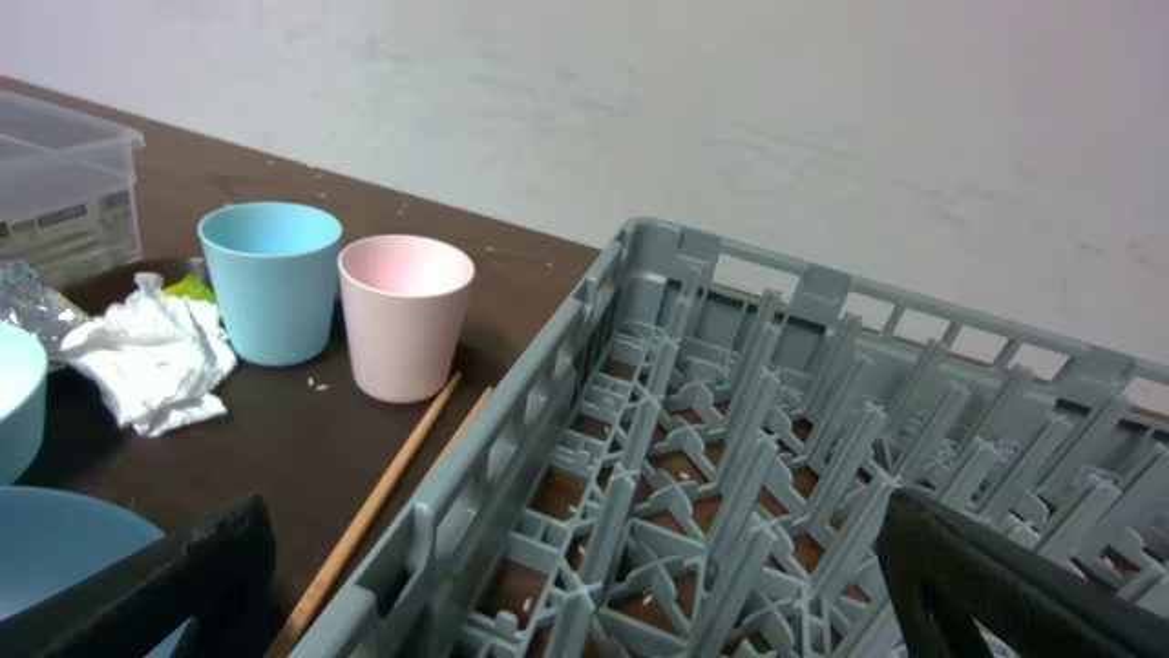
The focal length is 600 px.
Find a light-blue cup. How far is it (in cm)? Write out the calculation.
Location: (269, 240)
Edge pixels: (269, 203), (269, 364)
Apparent span = 364 - 203 = 161 px
Actual span ~ 10.1 cm
Distance = focal length * actual span / apparent span = 600 * 10.1 / 161 = 37.6 cm
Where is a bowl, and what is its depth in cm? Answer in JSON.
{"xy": [30, 382], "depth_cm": 25.9}
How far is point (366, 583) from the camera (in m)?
0.16
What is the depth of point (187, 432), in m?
0.31
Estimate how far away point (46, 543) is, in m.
0.21
